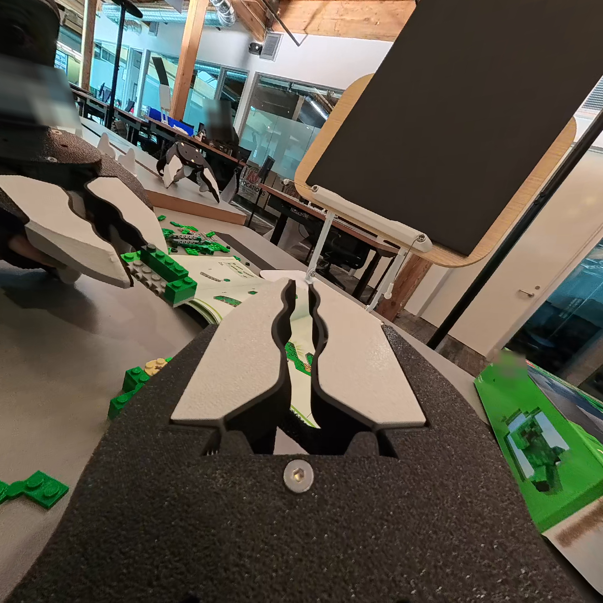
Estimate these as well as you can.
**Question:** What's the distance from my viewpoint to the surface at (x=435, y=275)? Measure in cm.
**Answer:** Depth: 340.0 cm.

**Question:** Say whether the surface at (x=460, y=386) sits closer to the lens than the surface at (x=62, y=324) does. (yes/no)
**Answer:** No

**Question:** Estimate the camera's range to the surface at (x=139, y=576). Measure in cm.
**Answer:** It's 3.8 cm away.

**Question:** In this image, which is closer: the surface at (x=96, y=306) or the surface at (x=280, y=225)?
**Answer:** The surface at (x=96, y=306) is closer to the camera.

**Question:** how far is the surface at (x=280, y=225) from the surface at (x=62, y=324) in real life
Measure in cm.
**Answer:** That's roughly 241.8 cm.

